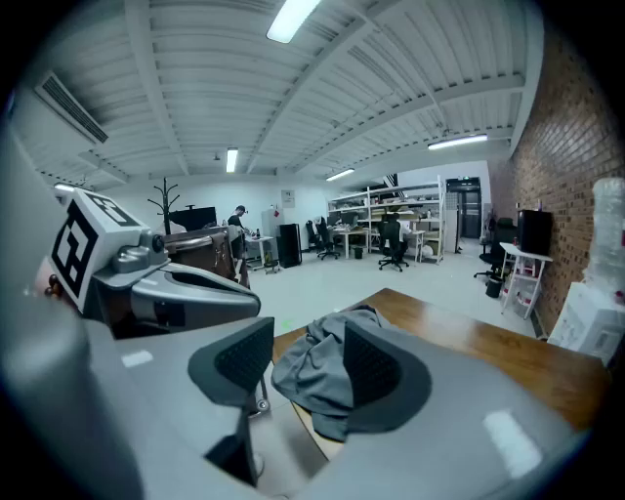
Question: Report the depth value at pixel (295, 185).
[A] 413 cm [B] 605 cm
Answer: A

Question: depth from camera for pixel (195, 144)
[A] 200 cm [B] 290 cm
Answer: A

Question: the depth at pixel (216, 197)?
[A] 182 cm [B] 54 cm [C] 336 cm [D] 99 cm
Answer: C

